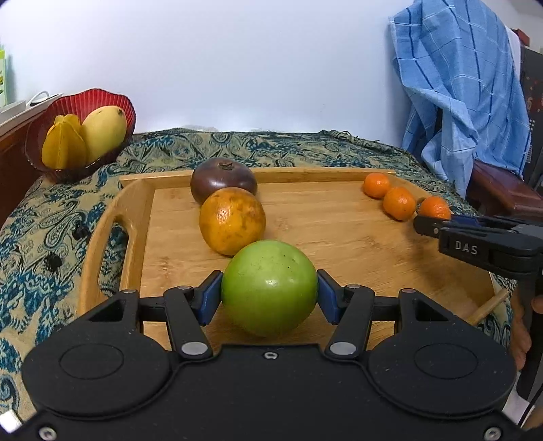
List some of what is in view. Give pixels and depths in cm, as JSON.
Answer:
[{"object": "wooden tray", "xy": [339, 237], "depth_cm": 24.4}, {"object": "green apple", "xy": [270, 287], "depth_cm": 11.9}, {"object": "big orange", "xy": [232, 221], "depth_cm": 18.3}]

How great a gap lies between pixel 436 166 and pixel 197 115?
0.637m

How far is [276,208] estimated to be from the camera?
0.270 meters

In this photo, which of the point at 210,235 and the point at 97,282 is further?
the point at 210,235

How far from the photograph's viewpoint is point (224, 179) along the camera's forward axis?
0.229 metres

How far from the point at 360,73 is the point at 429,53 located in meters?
0.244

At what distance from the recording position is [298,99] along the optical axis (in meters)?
0.611

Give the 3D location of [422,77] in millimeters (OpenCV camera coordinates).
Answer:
(427, -385, 546)

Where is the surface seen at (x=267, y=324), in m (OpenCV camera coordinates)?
(-0.002, 0.056, 0.119)

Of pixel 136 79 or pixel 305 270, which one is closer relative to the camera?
pixel 305 270

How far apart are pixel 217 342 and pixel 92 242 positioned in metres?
0.116

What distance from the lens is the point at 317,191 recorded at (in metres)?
0.309

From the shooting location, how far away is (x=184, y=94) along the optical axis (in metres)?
0.535

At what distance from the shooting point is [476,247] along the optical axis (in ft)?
0.444

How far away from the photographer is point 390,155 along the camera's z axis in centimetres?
53.4

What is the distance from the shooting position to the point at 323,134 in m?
0.608

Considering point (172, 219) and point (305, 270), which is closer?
point (305, 270)

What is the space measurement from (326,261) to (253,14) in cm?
56.6
